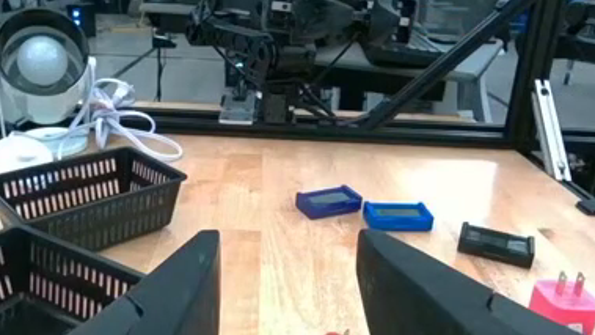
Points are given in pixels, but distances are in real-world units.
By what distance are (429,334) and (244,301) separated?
0.327m

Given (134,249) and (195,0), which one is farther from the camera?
(195,0)

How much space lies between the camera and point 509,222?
554 mm

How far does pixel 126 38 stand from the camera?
5.192 meters

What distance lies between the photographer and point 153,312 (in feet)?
0.223

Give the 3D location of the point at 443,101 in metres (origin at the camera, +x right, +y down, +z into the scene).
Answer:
(0.266, -0.122, 0.973)

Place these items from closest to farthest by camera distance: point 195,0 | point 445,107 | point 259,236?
1. point 259,236
2. point 445,107
3. point 195,0

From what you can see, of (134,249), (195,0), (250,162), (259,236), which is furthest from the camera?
(195,0)

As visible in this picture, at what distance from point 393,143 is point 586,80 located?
16.997 ft

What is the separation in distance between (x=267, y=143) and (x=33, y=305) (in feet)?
1.401

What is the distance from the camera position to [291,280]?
420 millimetres

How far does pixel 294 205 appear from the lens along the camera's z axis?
551 millimetres

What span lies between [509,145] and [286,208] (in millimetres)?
401

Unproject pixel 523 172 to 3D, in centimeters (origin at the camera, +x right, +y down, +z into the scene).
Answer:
(28.9, 0.6, 69.3)

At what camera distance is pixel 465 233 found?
0.493 m

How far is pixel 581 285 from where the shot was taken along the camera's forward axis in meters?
0.372

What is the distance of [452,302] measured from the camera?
0.075 m

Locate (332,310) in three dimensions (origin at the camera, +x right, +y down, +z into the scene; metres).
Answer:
(0.024, 0.107, 0.389)

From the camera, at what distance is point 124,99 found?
0.774 m

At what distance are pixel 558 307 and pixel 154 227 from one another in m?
0.329

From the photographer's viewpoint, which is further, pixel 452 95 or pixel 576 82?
pixel 576 82

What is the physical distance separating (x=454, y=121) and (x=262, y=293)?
1.761 ft

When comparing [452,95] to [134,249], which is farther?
[452,95]
